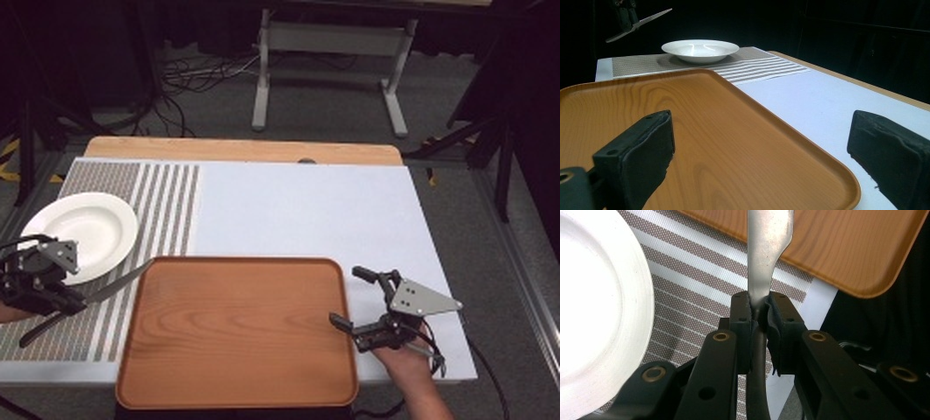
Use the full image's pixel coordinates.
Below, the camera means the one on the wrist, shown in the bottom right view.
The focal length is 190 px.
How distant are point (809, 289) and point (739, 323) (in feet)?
0.46

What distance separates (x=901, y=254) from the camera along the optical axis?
7.72 inches

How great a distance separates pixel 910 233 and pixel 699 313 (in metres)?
0.23

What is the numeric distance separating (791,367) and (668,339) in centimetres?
15.0

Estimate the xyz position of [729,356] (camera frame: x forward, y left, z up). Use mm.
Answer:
(65, 6, -14)

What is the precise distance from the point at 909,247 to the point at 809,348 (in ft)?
0.68

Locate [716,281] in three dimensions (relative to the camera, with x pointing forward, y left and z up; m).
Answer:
(0.194, 0.029, 0.035)

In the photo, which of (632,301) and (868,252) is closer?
(632,301)

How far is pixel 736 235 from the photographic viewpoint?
0.18 meters

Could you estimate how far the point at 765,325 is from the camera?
0.10 metres

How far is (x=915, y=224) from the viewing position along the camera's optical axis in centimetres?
19.5

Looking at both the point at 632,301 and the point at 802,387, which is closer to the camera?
the point at 802,387

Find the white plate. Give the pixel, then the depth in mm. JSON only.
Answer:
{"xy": [594, 318], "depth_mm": 181}

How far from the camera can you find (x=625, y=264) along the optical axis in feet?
0.52

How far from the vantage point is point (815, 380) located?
6.2cm

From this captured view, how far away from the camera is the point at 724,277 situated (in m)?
0.19

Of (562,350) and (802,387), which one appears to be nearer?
(802,387)

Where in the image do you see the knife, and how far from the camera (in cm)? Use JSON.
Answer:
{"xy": [769, 249], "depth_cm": 9.3}

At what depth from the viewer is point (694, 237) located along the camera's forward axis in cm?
18.9
